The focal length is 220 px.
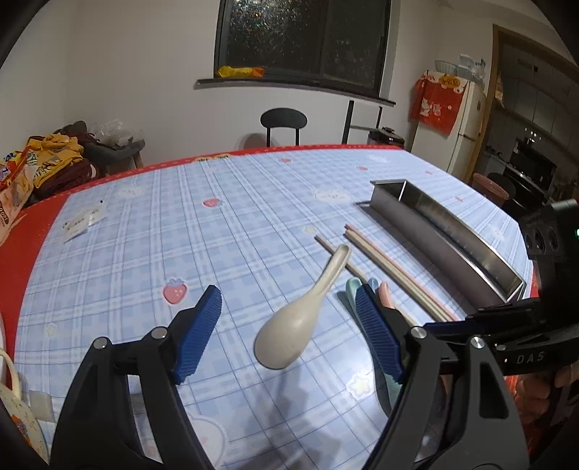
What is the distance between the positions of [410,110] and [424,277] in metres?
2.170

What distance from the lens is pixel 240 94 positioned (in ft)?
3.390

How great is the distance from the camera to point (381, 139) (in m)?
1.323

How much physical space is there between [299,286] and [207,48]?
1216 mm

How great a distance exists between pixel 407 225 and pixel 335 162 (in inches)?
10.85

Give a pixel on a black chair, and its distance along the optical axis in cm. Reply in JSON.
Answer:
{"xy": [283, 119], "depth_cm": 105.9}

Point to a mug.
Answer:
(15, 415)

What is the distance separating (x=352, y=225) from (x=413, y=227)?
88 mm

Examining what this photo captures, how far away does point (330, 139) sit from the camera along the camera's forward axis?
150.7 centimetres

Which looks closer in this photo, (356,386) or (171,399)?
(171,399)

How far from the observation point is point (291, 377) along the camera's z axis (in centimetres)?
13.8

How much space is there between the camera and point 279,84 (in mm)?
1094

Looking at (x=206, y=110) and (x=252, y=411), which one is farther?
(x=206, y=110)

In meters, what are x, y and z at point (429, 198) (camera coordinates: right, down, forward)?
(0.235, -0.056, 0.321)

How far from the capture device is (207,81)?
2.908ft

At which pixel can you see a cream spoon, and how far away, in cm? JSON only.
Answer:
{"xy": [289, 332], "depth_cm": 15.2}

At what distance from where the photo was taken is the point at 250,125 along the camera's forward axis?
1.172 meters

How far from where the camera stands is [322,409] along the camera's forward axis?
0.118m

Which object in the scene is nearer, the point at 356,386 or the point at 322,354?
the point at 356,386

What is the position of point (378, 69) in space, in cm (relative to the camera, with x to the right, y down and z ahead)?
(77.2, -140.8, 143.8)
